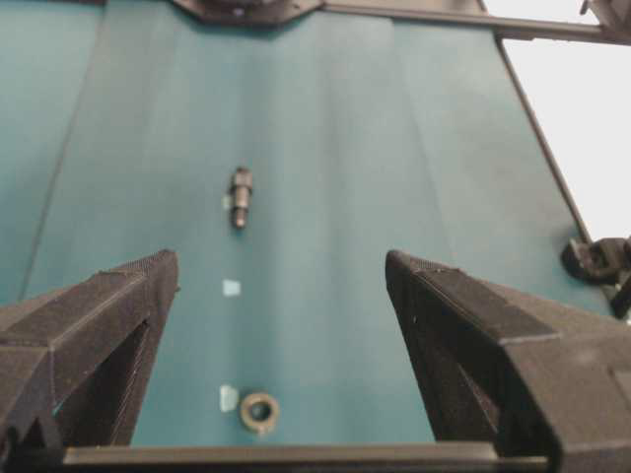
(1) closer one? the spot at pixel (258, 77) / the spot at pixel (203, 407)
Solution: the spot at pixel (203, 407)
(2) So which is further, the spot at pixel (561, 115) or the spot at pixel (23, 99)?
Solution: the spot at pixel (561, 115)
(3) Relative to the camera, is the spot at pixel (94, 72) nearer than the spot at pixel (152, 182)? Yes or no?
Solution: no
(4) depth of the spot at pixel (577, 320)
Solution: 97 millimetres
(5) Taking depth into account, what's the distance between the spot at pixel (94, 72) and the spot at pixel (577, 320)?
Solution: 586 millimetres
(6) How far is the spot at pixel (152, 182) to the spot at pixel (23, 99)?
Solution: 160 millimetres
